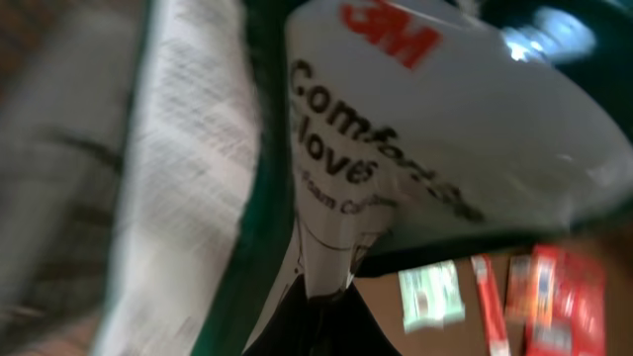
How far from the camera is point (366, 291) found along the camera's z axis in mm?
413

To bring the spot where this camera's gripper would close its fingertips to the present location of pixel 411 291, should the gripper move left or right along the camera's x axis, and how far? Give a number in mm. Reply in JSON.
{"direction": "right", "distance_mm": 124}

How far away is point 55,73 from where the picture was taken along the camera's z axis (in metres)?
0.400

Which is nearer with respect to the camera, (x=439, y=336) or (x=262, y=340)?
(x=262, y=340)

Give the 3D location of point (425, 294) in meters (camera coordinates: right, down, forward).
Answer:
(0.141, 0.153, 0.421)

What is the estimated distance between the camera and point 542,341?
40.5 centimetres

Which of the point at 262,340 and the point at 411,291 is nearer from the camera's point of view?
the point at 262,340

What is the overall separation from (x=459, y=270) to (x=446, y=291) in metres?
0.035

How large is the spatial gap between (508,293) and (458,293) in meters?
0.071

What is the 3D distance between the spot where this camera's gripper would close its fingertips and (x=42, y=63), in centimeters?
49.4

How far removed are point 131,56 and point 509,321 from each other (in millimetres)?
618

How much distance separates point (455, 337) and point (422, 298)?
63mm

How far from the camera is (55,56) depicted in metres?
0.405

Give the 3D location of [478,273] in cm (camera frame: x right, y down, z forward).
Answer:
(21.6, 12.9, 43.2)

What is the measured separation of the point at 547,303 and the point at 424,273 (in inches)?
6.03

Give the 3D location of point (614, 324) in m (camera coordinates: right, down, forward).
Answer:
(0.413, 0.204, 0.445)

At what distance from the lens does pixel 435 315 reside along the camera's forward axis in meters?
0.416

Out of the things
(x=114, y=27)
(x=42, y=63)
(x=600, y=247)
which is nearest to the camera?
(x=42, y=63)

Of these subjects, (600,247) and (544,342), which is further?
(600,247)

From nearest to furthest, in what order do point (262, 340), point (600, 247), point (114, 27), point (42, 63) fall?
point (262, 340) < point (42, 63) < point (114, 27) < point (600, 247)

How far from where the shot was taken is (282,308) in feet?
0.234

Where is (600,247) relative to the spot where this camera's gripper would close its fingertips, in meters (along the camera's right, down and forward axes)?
(0.423, 0.070, 0.380)

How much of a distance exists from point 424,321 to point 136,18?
560 mm

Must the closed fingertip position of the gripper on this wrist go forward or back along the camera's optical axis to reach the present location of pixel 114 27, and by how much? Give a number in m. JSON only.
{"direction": "forward", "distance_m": 0.333}

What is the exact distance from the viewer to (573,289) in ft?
1.360

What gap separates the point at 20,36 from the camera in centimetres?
39.9

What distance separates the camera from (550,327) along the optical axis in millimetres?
408
